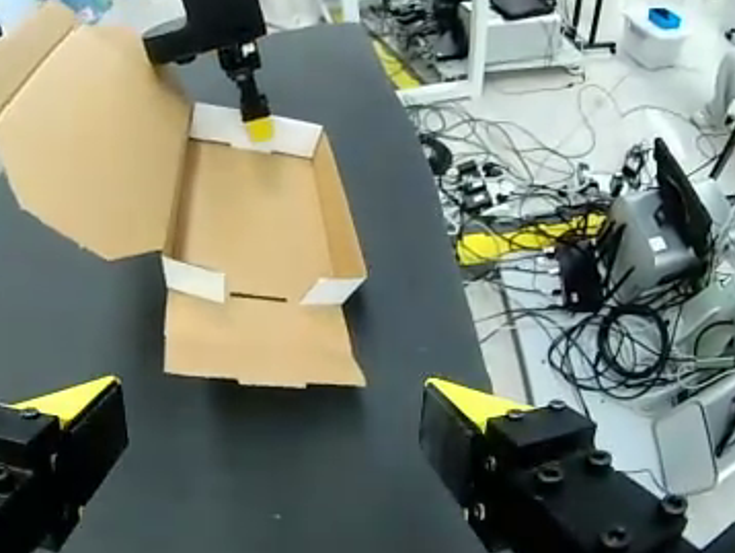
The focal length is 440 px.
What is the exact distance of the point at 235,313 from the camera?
0.30 m

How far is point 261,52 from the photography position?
645 mm

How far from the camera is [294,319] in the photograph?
0.32m

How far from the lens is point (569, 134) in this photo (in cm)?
158.8

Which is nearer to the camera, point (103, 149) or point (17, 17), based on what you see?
point (103, 149)

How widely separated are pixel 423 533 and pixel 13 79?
1.404ft

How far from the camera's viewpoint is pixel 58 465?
63mm

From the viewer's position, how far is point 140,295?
0.41 meters

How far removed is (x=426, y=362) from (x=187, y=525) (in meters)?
0.24

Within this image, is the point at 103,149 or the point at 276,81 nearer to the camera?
the point at 103,149

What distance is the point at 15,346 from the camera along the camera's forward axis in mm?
373

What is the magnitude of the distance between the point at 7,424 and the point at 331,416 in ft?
0.99

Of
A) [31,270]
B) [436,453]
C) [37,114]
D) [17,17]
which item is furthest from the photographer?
[17,17]

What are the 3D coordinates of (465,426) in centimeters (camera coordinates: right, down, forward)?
(2.3, 3.4, 9.4)

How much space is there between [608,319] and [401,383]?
0.93 meters

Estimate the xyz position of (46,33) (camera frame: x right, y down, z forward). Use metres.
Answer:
(-0.223, -0.173, 0.210)

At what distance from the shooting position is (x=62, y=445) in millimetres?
67
